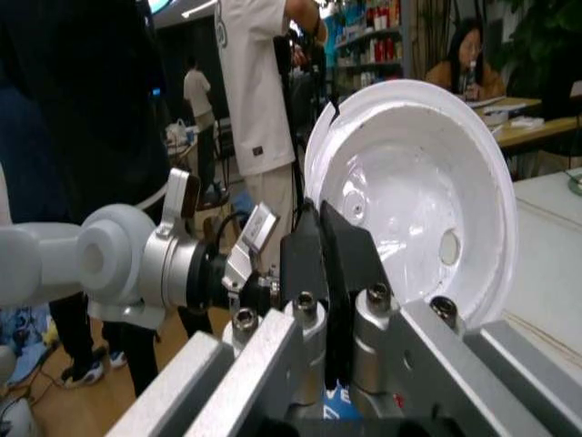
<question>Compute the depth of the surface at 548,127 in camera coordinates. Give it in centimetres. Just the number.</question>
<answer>136.8</answer>
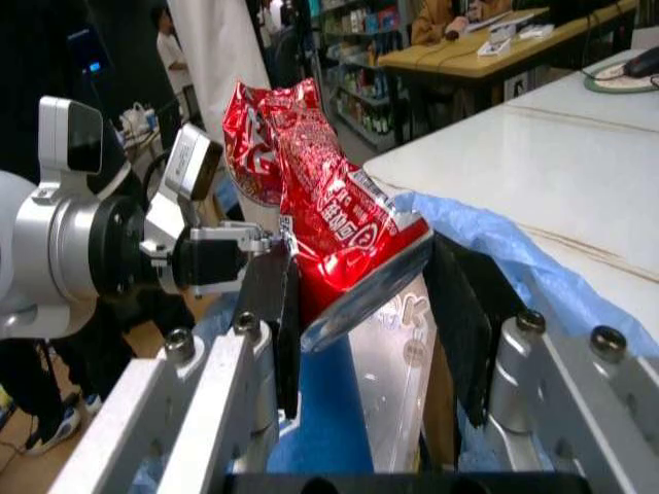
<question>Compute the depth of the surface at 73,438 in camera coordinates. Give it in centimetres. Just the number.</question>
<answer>163.2</answer>
